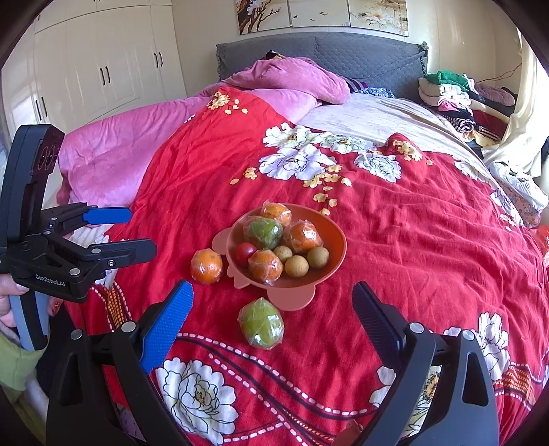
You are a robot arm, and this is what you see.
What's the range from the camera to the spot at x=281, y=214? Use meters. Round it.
0.27
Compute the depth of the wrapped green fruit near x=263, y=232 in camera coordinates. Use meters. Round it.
0.25
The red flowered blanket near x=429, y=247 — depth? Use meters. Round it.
0.22
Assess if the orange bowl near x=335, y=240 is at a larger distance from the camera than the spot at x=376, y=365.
Yep.
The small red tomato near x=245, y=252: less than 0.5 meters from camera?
Yep.
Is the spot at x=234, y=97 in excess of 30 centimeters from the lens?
Yep.
